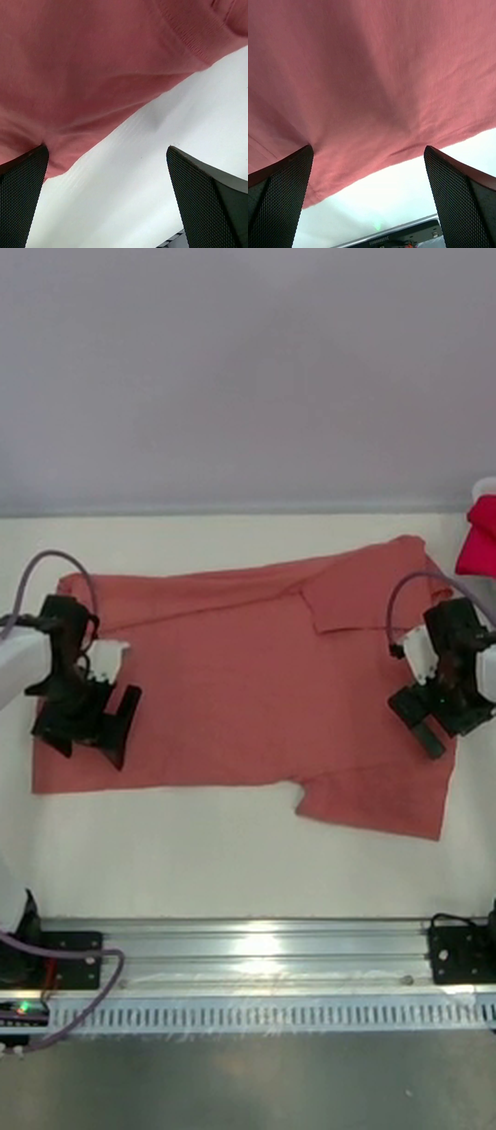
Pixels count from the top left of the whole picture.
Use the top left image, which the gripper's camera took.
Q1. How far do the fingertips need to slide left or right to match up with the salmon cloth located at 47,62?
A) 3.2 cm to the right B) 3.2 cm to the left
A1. B

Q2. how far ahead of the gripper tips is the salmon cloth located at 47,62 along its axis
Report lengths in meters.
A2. 0.015 m

